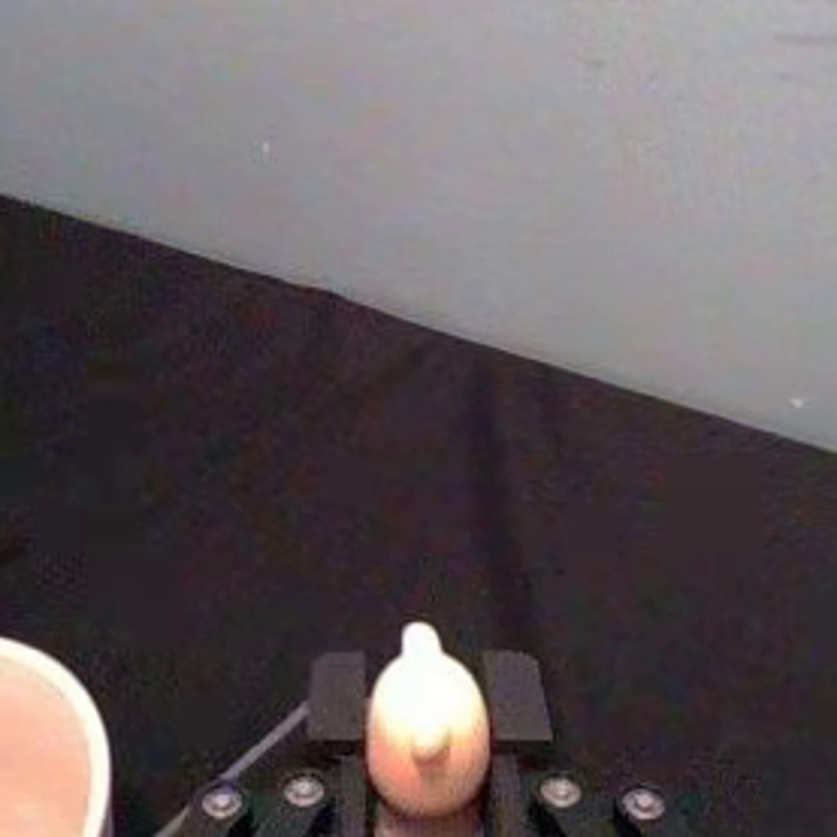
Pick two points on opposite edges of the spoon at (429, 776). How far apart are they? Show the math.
True span ~ 1.3 cm
Endpoints: (373, 776), (481, 776)
Span in pixels = 481 - 373 = 108 px
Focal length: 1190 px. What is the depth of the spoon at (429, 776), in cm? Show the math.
Depth = focal length * true span / span in pixels = 1190 * 1.3 / 108 = 14.3 cm
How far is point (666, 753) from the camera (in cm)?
34.7
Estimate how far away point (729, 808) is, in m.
0.329
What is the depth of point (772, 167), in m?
0.424
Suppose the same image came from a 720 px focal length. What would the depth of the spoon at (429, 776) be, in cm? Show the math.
Depth = focal length * true span / span in pixels = 720 * 1.3 / 108 = 8.7 cm
